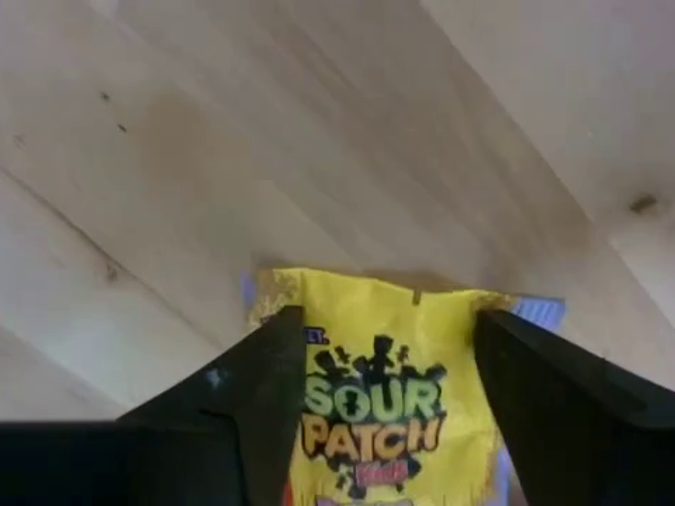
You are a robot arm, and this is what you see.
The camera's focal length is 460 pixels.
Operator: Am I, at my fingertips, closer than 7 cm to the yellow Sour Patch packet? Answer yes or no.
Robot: yes
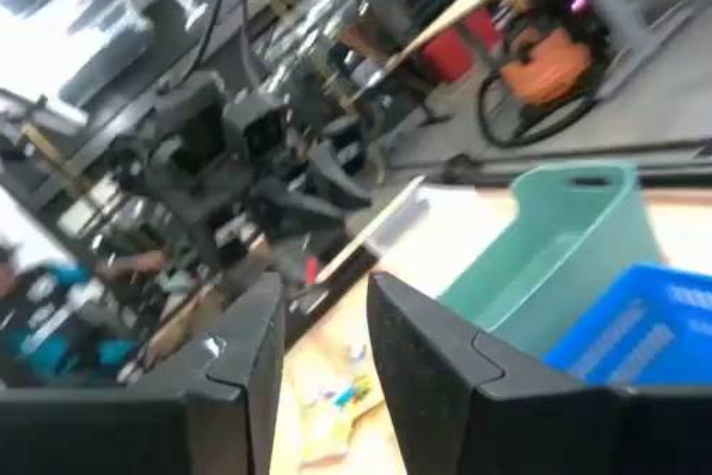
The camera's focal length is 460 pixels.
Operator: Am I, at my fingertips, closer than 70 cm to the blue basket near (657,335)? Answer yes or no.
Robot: yes
